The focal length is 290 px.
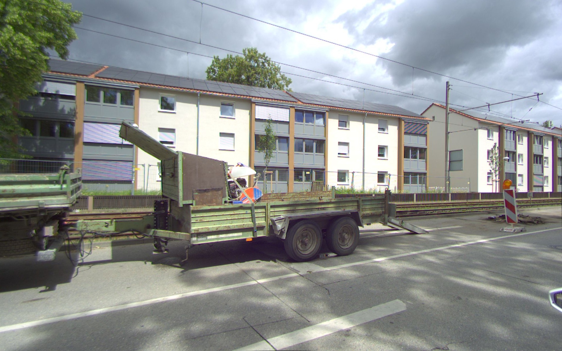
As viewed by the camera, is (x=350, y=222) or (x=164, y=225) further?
(x=350, y=222)

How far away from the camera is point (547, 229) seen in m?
8.76

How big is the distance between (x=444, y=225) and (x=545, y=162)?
46570 mm

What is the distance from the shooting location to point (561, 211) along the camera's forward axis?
44.2ft

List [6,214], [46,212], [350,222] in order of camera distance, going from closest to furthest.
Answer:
[6,214] < [46,212] < [350,222]

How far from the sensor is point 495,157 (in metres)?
36.0

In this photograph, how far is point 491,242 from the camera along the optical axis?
697 centimetres

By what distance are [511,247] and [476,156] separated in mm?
33129

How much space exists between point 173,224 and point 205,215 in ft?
3.19

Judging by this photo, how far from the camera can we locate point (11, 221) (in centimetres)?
383

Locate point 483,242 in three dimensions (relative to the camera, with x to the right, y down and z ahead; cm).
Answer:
(488, 152, 703)

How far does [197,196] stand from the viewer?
459 centimetres

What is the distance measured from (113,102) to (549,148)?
183 feet

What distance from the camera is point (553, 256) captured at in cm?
576

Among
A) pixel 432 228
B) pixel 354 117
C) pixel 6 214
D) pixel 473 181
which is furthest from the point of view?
pixel 473 181

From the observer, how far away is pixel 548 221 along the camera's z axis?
10490 mm

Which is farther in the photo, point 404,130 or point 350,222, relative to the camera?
point 404,130

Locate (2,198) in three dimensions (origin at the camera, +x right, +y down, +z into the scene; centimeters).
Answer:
(-317, 23, 326)

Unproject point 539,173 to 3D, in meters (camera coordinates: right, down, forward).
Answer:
(35.55, -0.62, 40.05)

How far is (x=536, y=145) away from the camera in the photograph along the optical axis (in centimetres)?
3989

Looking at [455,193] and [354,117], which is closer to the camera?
[455,193]

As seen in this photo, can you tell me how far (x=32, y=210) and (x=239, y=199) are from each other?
10.9ft

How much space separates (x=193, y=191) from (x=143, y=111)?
20284 mm
